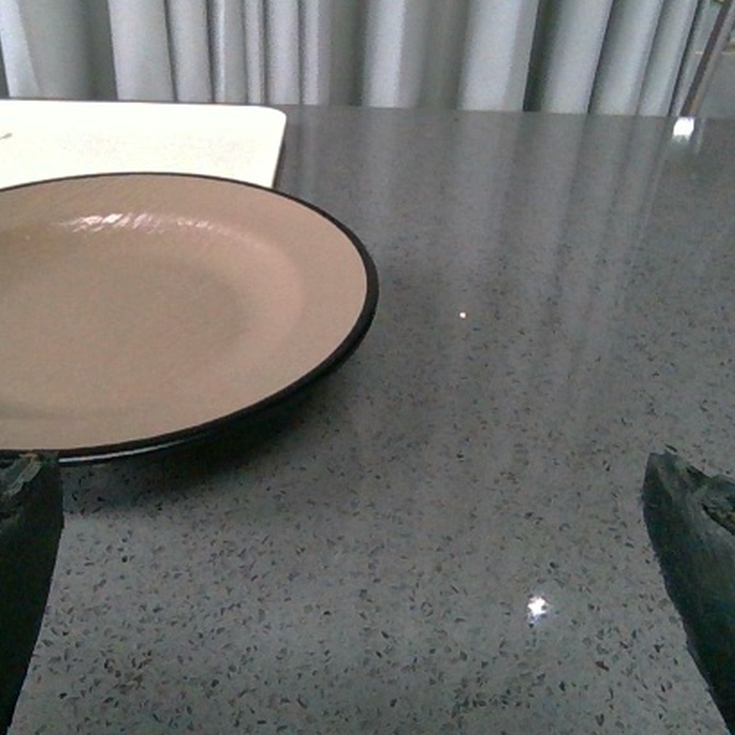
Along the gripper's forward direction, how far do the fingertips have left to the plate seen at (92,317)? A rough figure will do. Roughly 0.19 metres
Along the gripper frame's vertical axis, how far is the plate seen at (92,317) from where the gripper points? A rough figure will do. 0.09 metres down
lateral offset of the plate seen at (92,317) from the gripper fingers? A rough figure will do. 0.09 metres to the left
